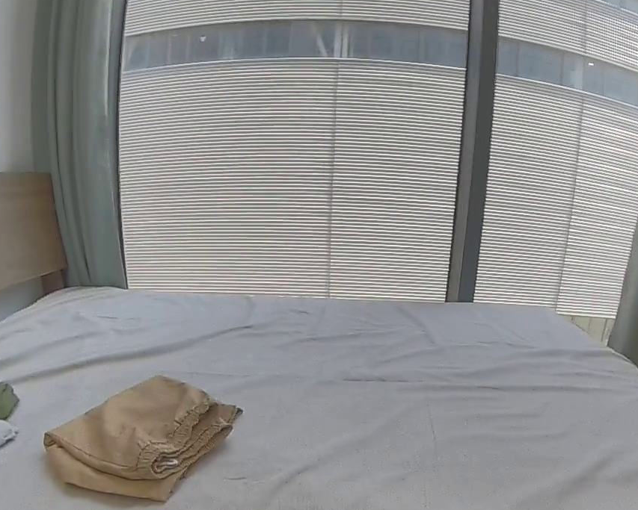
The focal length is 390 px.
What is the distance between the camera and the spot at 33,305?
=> 1.26m
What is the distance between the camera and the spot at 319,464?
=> 0.48m
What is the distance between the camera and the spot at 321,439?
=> 0.54m
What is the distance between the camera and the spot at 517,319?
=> 1.18m
